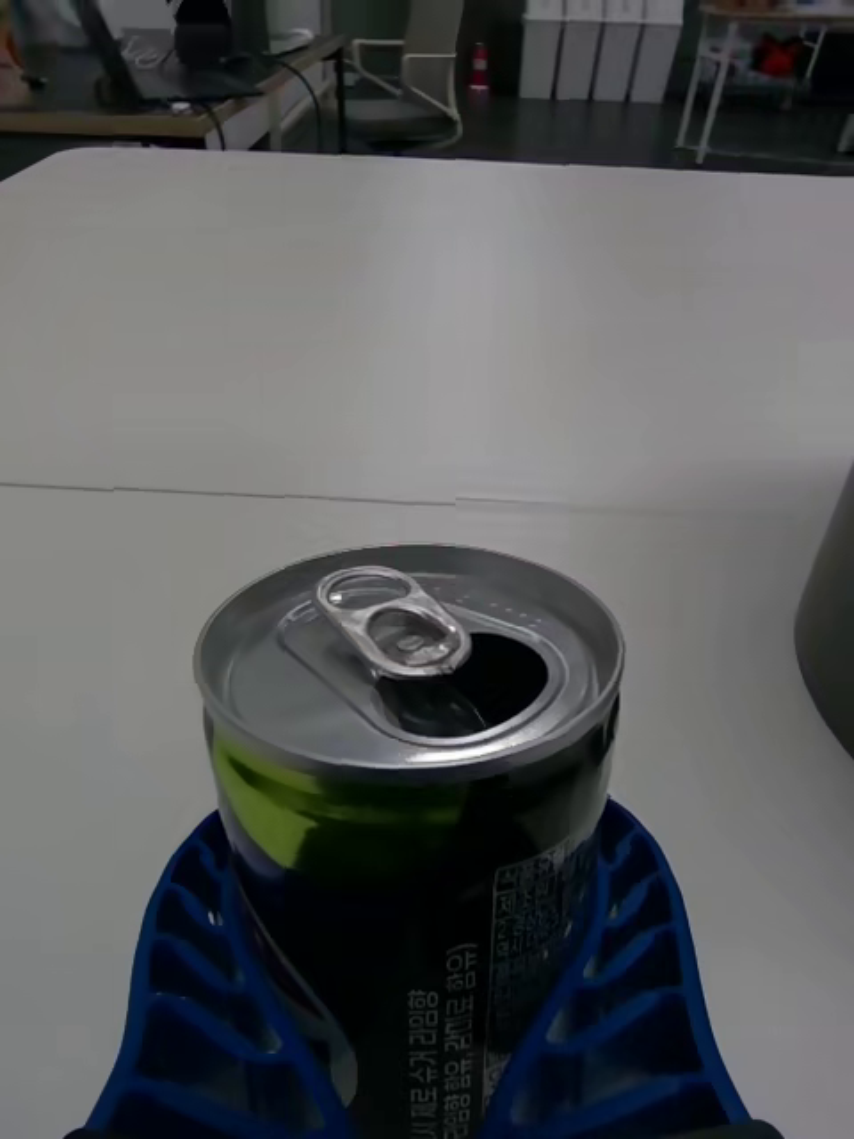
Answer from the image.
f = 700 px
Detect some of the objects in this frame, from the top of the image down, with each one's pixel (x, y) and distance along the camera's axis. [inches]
- red object: [773, 57], 146.3 in
- red object: [479, 80], 163.5 in
- wooden desk: [68, 105], 47.2 in
- office chair: [422, 113], 98.4 in
- white table: [639, 392], 14.6 in

